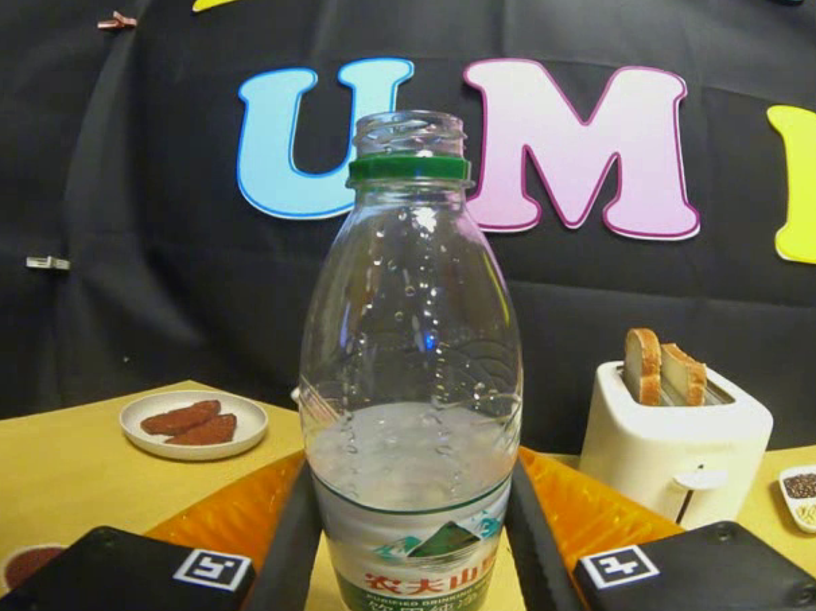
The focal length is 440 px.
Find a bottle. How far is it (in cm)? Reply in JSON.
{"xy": [408, 373], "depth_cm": 9.6}
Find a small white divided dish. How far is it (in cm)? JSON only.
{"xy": [156, 404], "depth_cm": 51.6}
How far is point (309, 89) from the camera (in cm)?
68.9
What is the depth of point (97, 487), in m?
0.293
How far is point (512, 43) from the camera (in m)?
0.602
